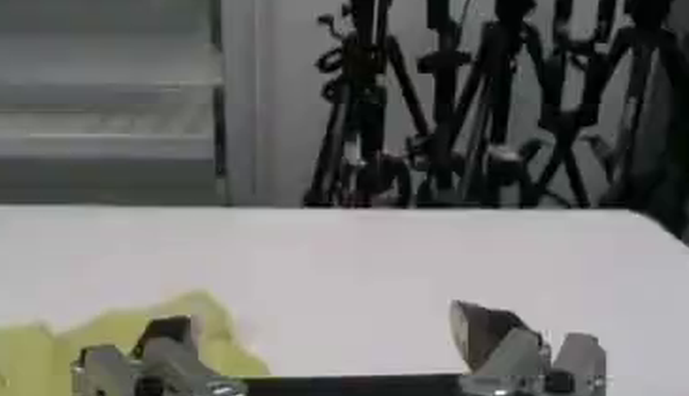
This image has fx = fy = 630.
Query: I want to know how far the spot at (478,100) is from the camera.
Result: 121.0 centimeters
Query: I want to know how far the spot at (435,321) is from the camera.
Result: 43.3 centimeters
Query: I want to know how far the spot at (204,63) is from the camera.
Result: 136.3 centimeters
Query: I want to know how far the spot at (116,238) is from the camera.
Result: 54.0 centimeters
